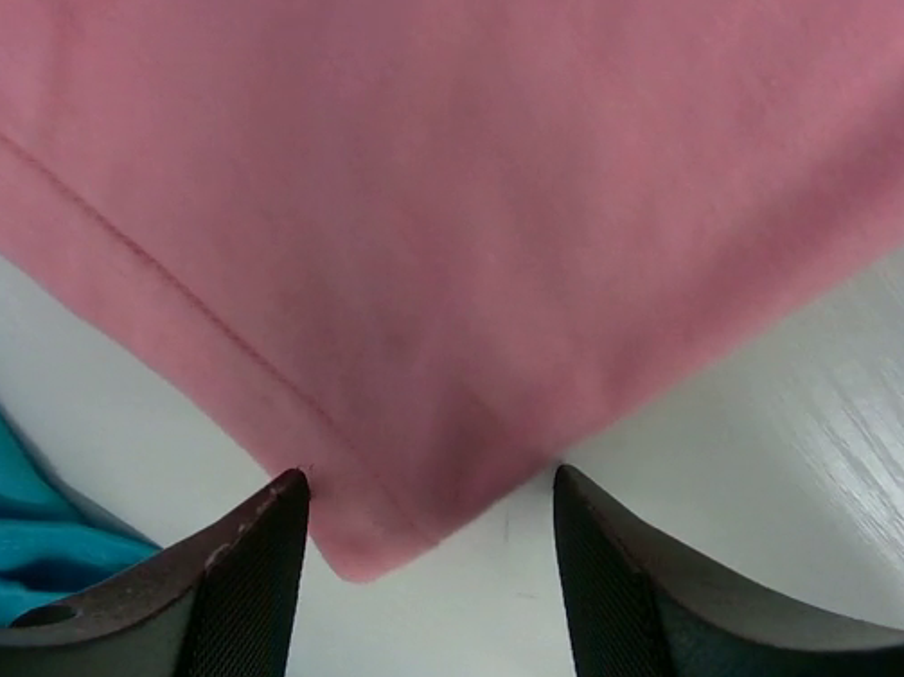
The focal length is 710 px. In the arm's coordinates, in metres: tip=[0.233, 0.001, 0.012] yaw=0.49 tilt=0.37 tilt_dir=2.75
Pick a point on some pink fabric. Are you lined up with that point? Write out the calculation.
Pink fabric: pixel (419, 212)
Going straight down, the gripper lands at: (431, 464)
Error right in the picture ≈ -0.002 m
Error up in the picture ≈ 0.056 m
Picture right, in the arm's axes = (cos(yaw), sin(yaw)) = (cos(0.49), sin(0.49)) = (0.882, 0.471)
Picture up, in the arm's axes = (-sin(yaw), cos(yaw)) = (-0.471, 0.882)
Move = error right × picture right + error up × picture up = -0.002 × (0.882, 0.471) + 0.056 × (-0.471, 0.882) = (-0.028, 0.048) m
New position = tip + move = (0.233, 0.001) + (-0.028, 0.048) = (0.205, 0.049) m
Distance to move = √((-0.028)² + 0.048²) = 0.056 m
Lined up (within 0.02 m)? 0.056 ≥ 0.02, so no
